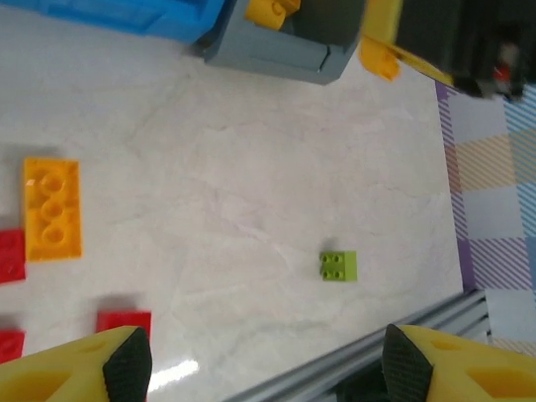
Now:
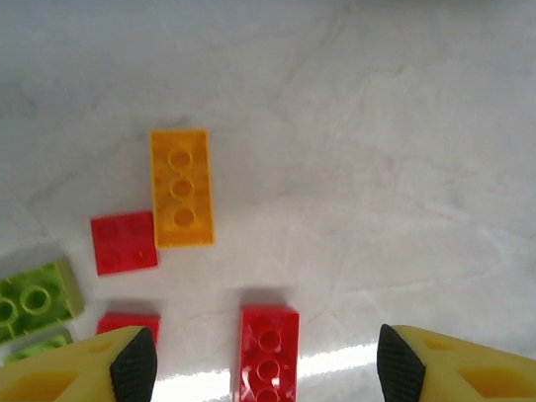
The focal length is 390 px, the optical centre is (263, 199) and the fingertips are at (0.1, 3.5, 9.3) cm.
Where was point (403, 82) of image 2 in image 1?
[226, 136]
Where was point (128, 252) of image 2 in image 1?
out of view
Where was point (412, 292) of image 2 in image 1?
[231, 293]
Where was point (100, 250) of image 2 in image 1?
out of view
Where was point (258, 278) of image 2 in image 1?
[113, 286]
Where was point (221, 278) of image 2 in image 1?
[80, 288]
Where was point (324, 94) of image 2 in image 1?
[170, 139]
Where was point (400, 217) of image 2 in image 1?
[222, 236]
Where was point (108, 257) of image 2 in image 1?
out of view
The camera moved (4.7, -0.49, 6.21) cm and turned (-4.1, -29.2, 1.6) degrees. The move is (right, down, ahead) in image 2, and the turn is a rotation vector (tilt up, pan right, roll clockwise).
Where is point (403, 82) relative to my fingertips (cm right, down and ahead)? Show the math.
Match in image 1: (226, 136)
Lens distortion: small
Without the rotation = (226, 136) rotated by (4.1, 29.2, -1.6) degrees = (433, 98)
Shift in x = 433 - 403 = 30 px
Pixels from centre = 433 - 263 = 170 px
Depth = (focal length * move right - pixels from centre * move ahead) / shift = (390 * 4.7 - 170 * 6.21) / 30 = (1833 - 1055.7) / 30 = 777.3 / 30 = 25.9 cm
Right of the camera: about 9.5 cm
Down from the camera: about -7.9 cm
From the fingertips = (right, down, depth) - fingertips = (9.5, -7.9, 25.9) - (0.1, 3.5, 9.3) = (9.4, -11.4, 16.6) cm
Would closing now pinch that exact spot? no
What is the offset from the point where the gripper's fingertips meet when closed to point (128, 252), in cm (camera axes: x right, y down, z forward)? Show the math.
Match in image 1: out of view, so can't triangulate
Depth by eye: about 20.5 cm
Right of the camera = (x - centre x) * depth / focal length = (128 - 263) * 20.5 / 390 = -7.1 cm
Down from the camera = (y - centre y) * depth / focal length = (252 - 199) * 20.5 / 390 = 2.8 cm
From the fingertips = (right, down, depth) - fingertips = (-7.1, 2.8, 20.5) - (0.1, 3.5, 9.3) = (-7.2, -0.7, 11.2) cm
Would closing now pinch that exact spot? no
